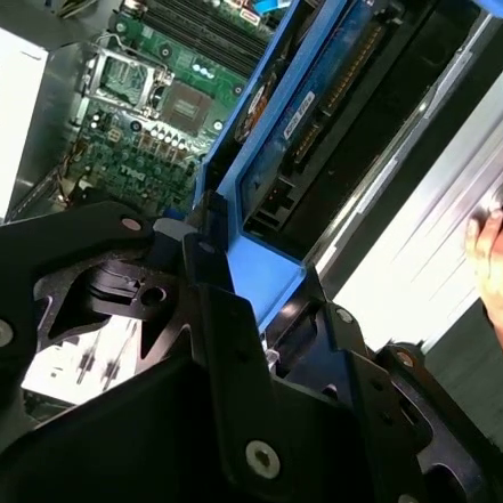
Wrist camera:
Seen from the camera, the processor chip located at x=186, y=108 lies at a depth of 17.1 inches.
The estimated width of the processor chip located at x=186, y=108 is 1.6 inches.
